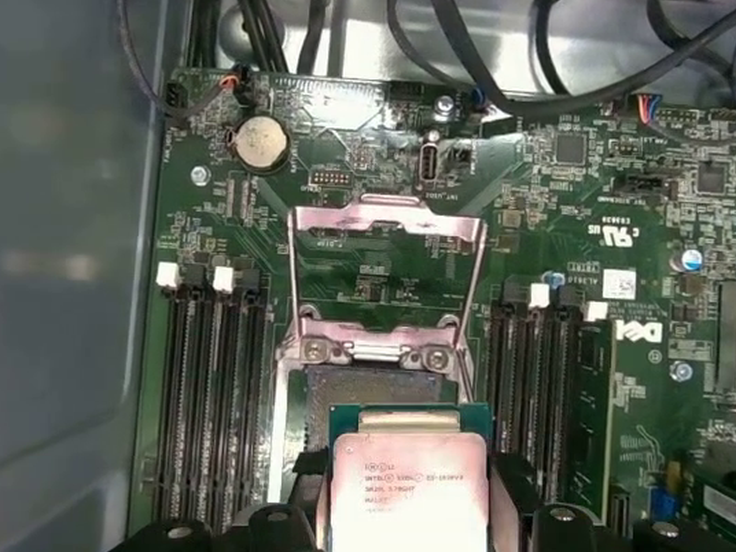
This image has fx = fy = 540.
the open socket at pixel (365, 387) depth from viewpoint:
0.210 m
the point at (485, 284) depth from viewpoint:
0.215 m
the cpu at pixel (408, 500) depth from viewpoint:
0.145 m
the point at (680, 84) depth from viewpoint:
0.229 m
the point at (459, 291) depth from viewpoint:
0.215 m
the point at (647, 150) depth from viewpoint:
0.216 m
camera range to the point at (570, 260):
0.215 m
